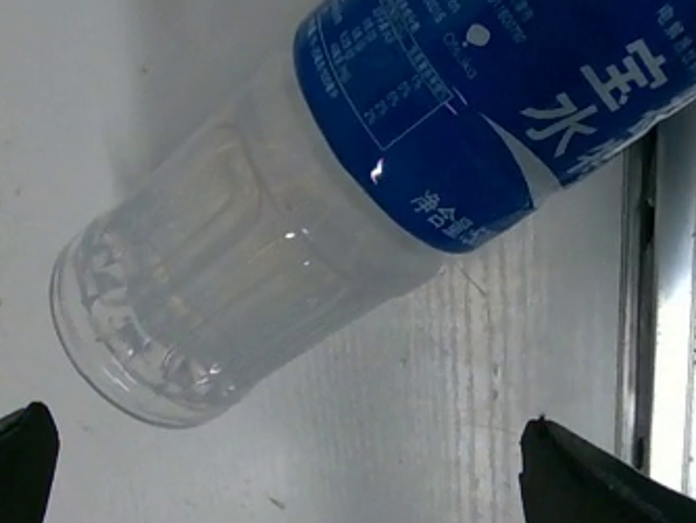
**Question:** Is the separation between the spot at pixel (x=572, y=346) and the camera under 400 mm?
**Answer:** yes

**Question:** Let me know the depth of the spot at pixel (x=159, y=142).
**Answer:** Roughly 251 mm.

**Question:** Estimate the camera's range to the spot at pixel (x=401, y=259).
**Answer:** That's 180 mm.

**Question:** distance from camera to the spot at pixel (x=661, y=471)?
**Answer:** Approximately 220 mm.

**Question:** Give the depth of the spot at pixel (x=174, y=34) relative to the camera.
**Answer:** Roughly 240 mm.

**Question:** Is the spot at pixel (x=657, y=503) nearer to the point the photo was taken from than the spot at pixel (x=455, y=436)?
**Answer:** yes

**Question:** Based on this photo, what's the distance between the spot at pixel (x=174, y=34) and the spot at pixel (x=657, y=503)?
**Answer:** Looks like 191 mm.

